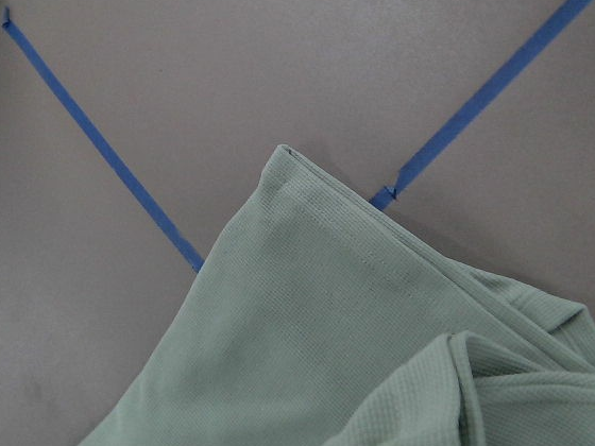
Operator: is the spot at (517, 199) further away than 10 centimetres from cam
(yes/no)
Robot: Yes
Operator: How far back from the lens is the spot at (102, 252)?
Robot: 36.6 centimetres
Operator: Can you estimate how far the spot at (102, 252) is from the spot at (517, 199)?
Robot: 28.5 centimetres
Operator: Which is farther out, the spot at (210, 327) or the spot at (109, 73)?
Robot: The spot at (109, 73)
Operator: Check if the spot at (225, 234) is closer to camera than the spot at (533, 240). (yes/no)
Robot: No
